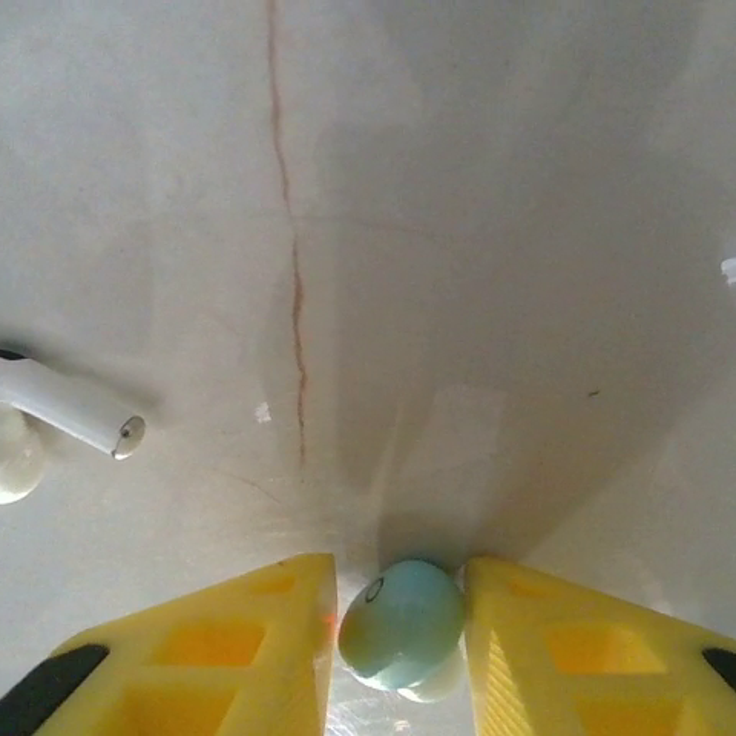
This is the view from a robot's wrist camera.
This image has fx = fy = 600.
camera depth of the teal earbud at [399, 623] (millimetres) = 82
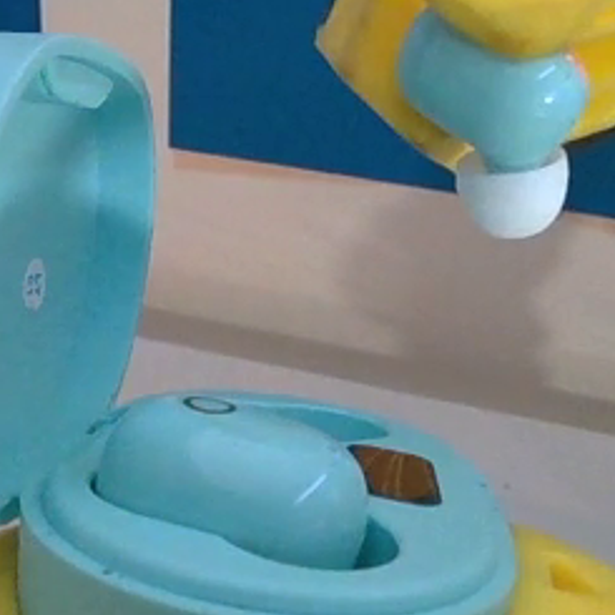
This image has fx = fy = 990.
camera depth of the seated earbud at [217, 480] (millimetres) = 80
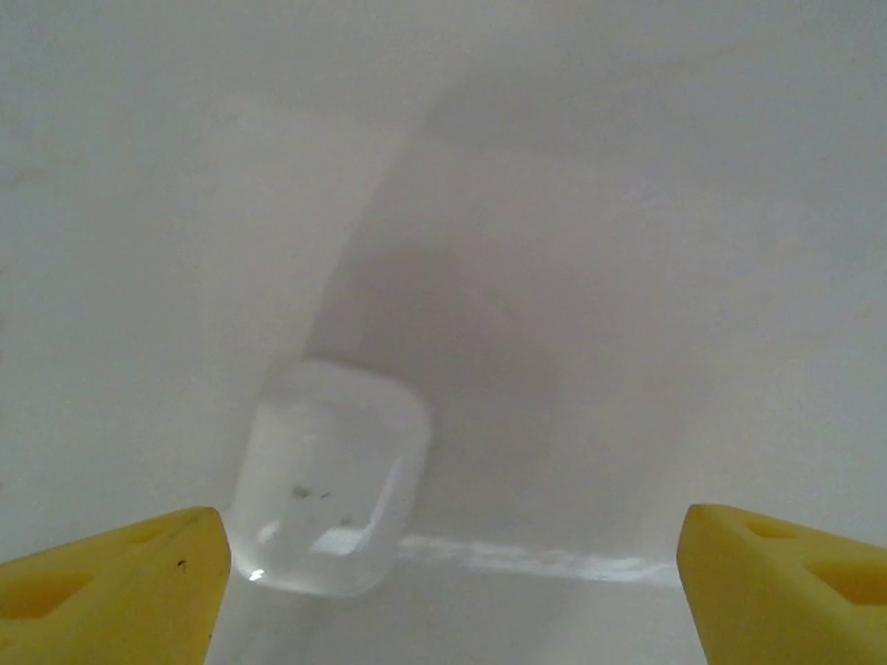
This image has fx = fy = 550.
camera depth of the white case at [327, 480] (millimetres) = 133
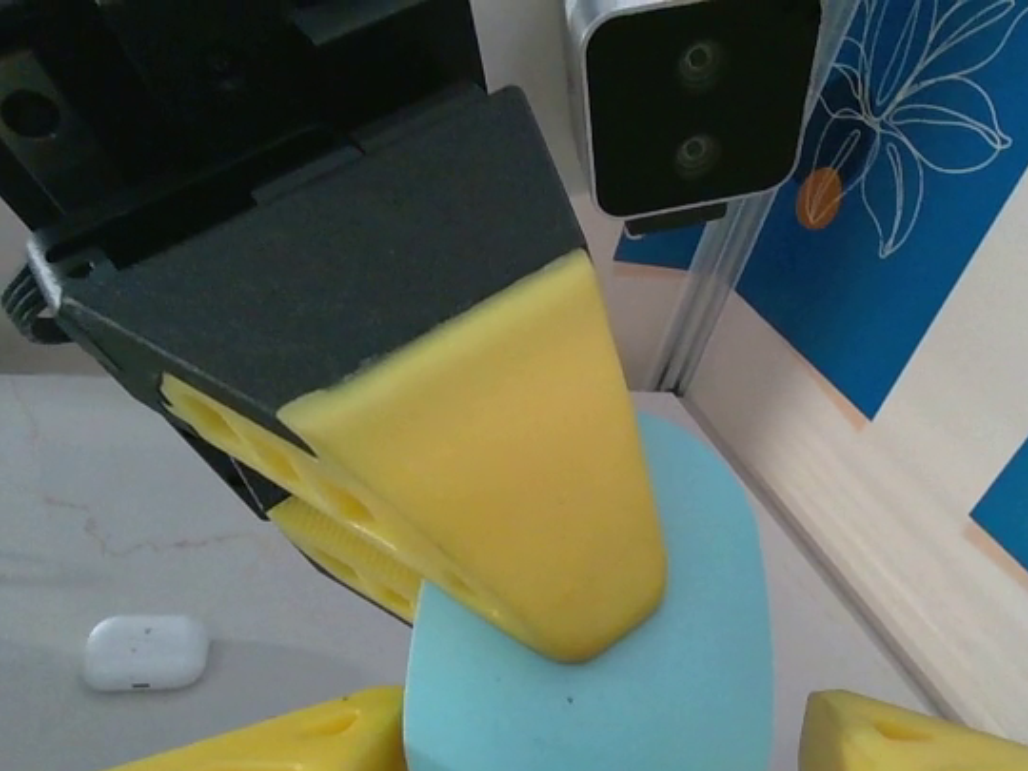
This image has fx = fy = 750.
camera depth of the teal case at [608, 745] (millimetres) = 75
